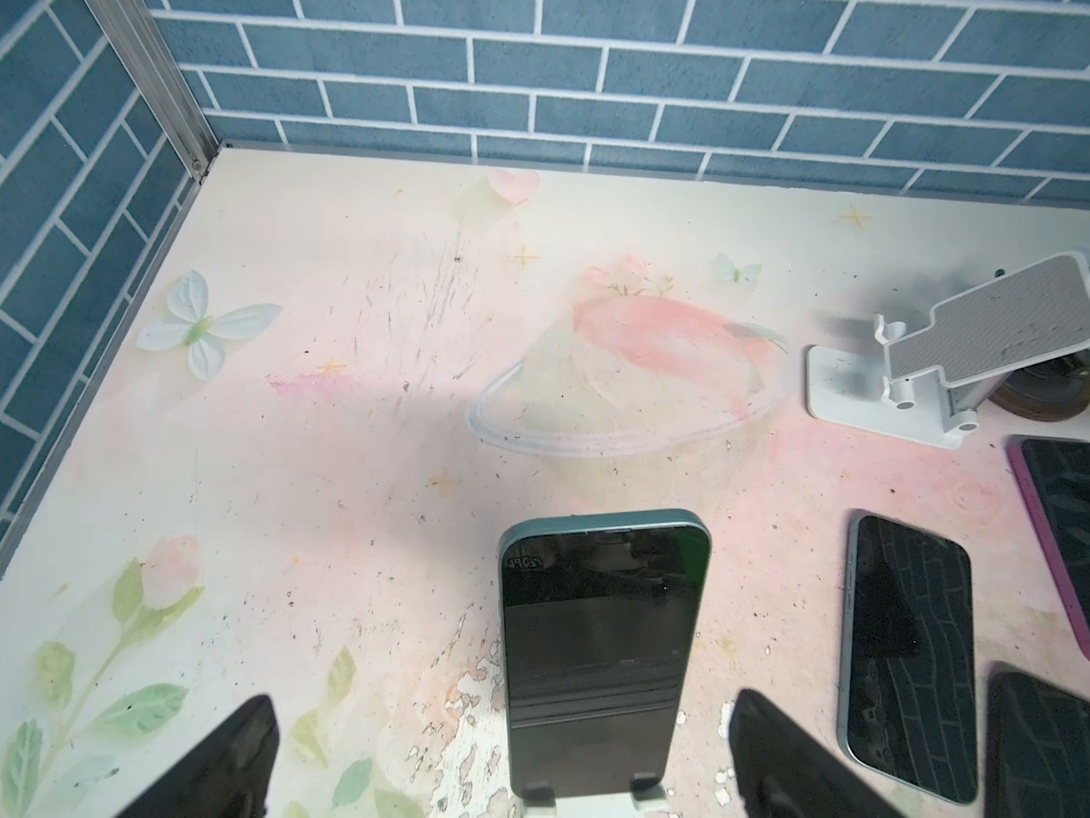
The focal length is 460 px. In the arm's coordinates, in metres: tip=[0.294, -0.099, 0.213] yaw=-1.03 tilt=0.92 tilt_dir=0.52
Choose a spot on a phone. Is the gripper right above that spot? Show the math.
Phone: at (909, 640)
Spot straight below the gripper: (484, 697)
Error right in the image ≈ 0.268 m
Error up in the image ≈ 0.028 m
Image right, in the arm's axes = (cos(yaw), sin(yaw)) = (cos(-1.03), sin(-1.03)) = (0.515, -0.857)
Image up, in the arm's axes = (-sin(yaw), cos(yaw)) = (0.857, 0.515)
Move = error right × image right + error up × image up = 0.268 × (0.515, -0.857) + 0.028 × (0.857, 0.515) = (0.162, -0.215) m
Target = tip + move = (0.294, -0.099) + (0.162, -0.215) = (0.456, -0.314) m
Length of the move = √(0.162² + (-0.215)²) = 0.269 m
Lined up (within 0.02 m)? 0.269 ≥ 0.02, so no
